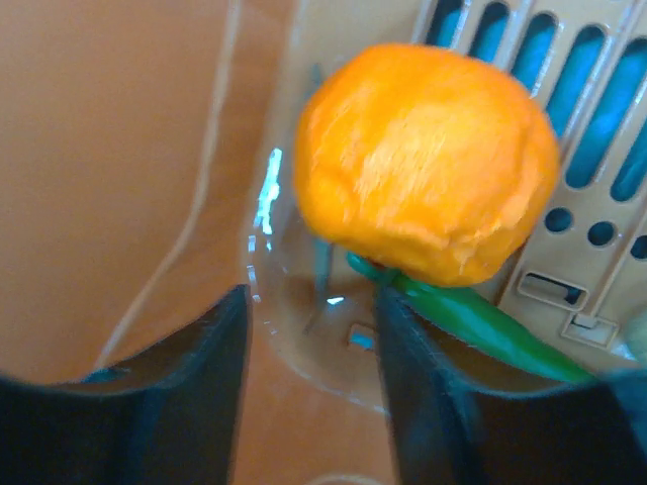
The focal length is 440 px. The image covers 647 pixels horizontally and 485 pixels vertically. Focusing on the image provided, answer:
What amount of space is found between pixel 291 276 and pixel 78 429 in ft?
0.527

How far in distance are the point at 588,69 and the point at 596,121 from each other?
18 millimetres

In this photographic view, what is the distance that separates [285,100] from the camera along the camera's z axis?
0.614ft

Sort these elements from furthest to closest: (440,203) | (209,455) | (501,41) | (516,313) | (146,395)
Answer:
(516,313) > (501,41) > (440,203) > (209,455) > (146,395)

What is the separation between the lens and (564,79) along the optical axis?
6.00 inches

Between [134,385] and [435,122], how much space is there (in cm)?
9.9

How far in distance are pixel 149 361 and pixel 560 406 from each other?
7.0 centimetres

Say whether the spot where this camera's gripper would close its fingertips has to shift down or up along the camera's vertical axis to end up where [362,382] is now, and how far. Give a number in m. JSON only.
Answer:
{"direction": "down", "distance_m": 0.053}

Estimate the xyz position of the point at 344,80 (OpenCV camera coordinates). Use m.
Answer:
(0.006, -0.050, 0.134)

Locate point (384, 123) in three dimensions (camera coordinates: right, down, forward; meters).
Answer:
(0.018, -0.034, 0.125)

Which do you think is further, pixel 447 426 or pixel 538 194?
pixel 538 194

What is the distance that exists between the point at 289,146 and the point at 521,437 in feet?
0.524

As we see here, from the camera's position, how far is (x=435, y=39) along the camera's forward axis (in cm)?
16.3

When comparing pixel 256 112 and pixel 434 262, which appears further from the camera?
pixel 256 112

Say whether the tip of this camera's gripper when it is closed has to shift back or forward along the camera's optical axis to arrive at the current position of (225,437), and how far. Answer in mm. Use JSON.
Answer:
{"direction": "back", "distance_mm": 39}

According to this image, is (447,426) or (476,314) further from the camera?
(476,314)

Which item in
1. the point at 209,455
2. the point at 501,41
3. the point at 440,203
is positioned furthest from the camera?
the point at 501,41

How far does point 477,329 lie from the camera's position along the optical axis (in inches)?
6.00

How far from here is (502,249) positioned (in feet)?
0.435

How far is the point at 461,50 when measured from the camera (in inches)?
6.15

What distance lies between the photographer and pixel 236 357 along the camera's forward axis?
0.404ft

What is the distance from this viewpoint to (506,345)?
6.00 inches

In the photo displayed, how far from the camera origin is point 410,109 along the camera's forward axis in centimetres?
12.4

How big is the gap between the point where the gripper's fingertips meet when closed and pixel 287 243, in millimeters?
59

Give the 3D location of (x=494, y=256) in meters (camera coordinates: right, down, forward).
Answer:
(0.052, 0.004, 0.132)

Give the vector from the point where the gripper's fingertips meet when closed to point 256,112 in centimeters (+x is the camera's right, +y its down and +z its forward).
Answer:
(-2.6, -7.4, 4.1)

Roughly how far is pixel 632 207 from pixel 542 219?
3.0 centimetres
